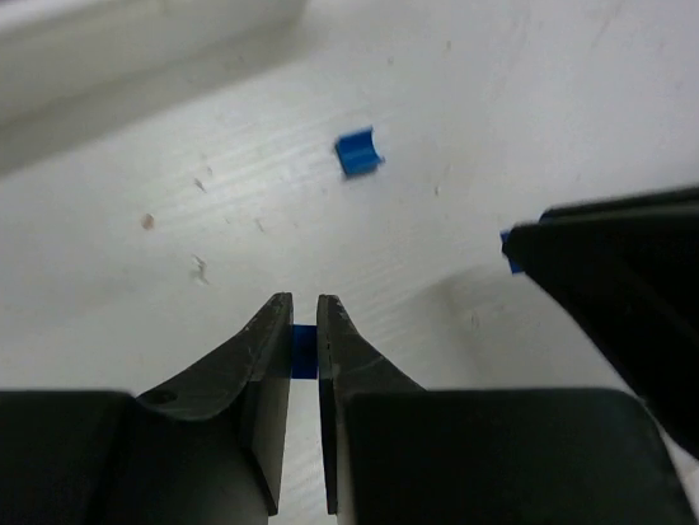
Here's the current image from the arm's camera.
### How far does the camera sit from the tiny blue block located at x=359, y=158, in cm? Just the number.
21.4

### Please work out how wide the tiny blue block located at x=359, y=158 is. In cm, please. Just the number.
1.6

